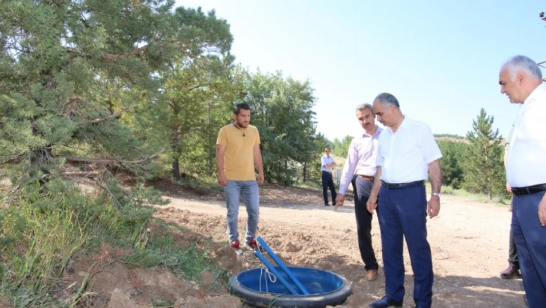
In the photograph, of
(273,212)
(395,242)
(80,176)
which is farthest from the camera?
(273,212)

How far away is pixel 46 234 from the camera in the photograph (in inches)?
137

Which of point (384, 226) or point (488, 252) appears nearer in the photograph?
point (384, 226)

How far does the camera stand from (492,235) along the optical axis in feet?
26.5

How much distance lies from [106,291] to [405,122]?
2.91 metres

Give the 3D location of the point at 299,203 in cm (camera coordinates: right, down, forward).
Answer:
(91, 168, 1359)

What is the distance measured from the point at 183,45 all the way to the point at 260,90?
56.6ft

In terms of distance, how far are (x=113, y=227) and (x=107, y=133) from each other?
1.19 meters

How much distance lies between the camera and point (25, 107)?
3783 mm

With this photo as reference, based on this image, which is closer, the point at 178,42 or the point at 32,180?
the point at 32,180

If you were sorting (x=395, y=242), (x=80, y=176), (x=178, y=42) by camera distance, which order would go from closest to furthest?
(x=395, y=242), (x=80, y=176), (x=178, y=42)

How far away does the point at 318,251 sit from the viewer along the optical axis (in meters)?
5.49

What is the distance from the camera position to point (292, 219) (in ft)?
30.4

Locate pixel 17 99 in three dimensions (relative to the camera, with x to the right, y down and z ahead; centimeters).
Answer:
(-234, -50, 369)

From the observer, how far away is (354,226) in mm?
8328

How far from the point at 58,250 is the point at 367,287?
3.06 meters

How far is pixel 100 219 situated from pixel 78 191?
1.15 ft

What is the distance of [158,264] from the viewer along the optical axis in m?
3.82

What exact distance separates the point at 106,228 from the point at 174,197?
27.5 ft

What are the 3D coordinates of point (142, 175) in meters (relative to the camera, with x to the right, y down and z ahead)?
(-1.54, 0.25, 4.73)

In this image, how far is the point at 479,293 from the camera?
13.6 ft

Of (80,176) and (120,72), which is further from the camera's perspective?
(120,72)

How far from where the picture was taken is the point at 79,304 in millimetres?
2945
